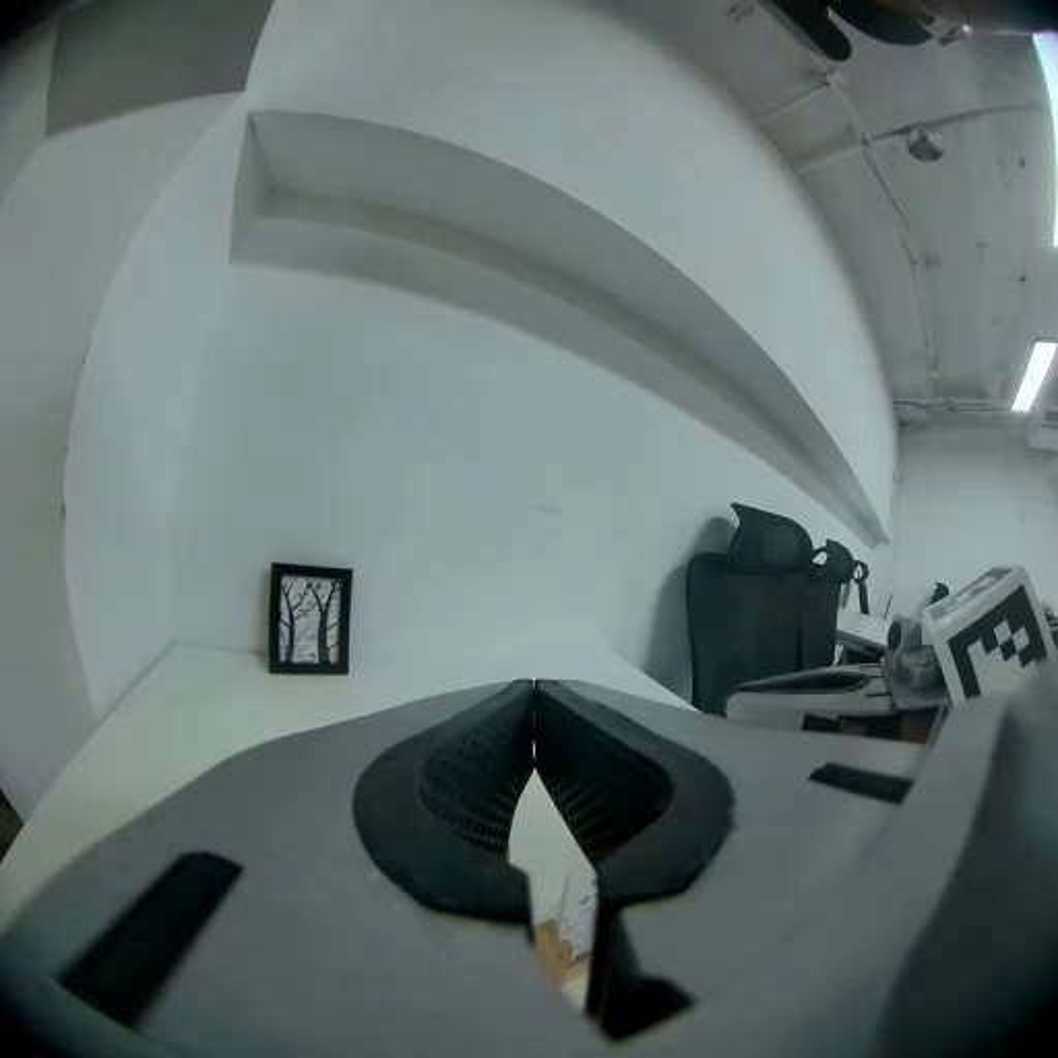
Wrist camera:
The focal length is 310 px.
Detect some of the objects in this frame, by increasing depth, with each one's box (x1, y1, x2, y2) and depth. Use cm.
1. black framed tree picture: [269, 564, 353, 674]; 36.3 cm
2. black mesh office chair: [686, 504, 891, 729]; 72.1 cm

